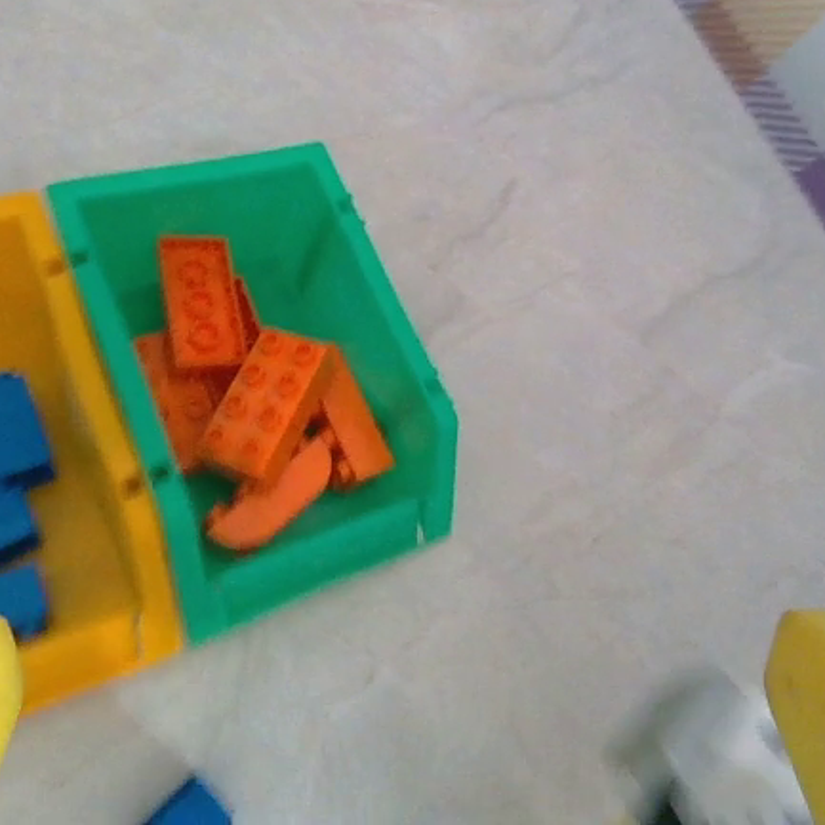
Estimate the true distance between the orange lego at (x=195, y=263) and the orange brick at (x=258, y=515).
118 millimetres.
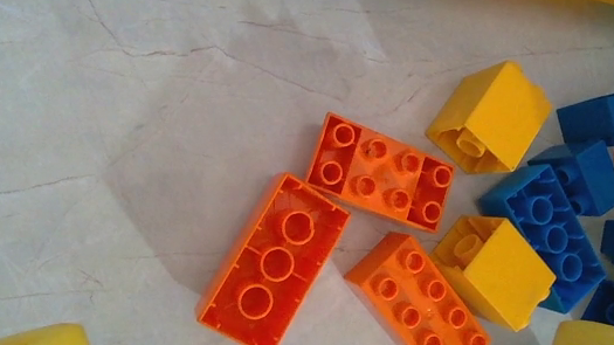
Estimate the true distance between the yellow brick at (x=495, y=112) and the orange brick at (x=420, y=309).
90 millimetres.
